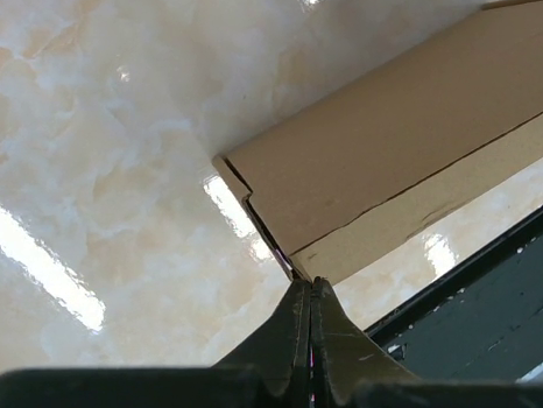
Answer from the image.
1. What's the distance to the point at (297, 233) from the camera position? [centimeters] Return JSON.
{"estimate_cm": 14.3}
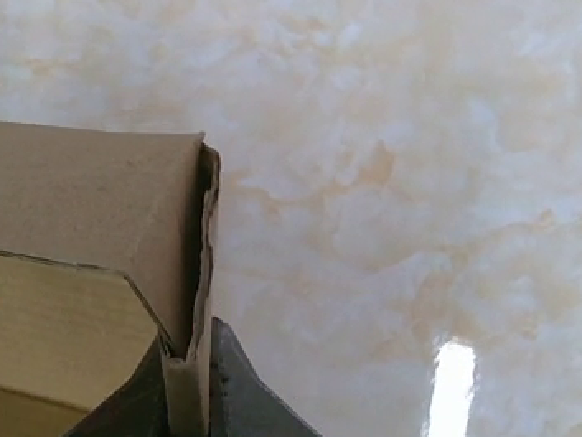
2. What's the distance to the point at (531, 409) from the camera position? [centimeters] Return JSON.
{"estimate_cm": 29.1}
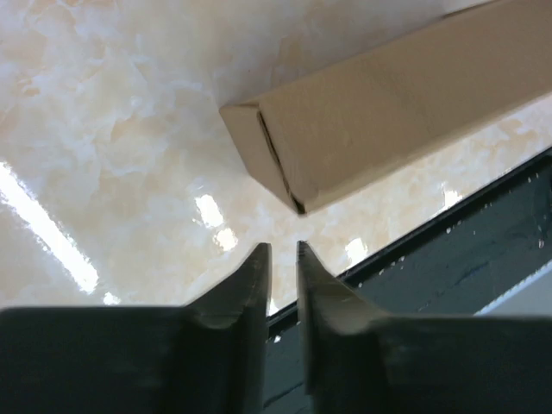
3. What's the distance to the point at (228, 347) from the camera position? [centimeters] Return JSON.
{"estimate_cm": 4.7}
